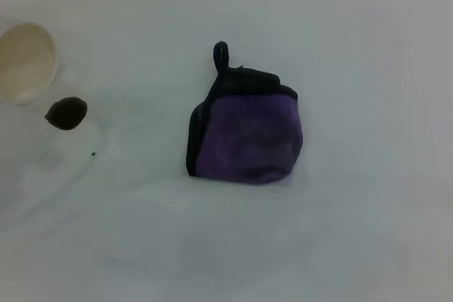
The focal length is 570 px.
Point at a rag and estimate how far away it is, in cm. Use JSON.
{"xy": [244, 136], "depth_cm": 56.1}
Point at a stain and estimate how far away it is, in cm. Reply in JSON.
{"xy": [67, 111], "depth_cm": 61.9}
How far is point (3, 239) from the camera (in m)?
0.547
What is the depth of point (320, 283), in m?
0.498
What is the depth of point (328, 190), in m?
0.544
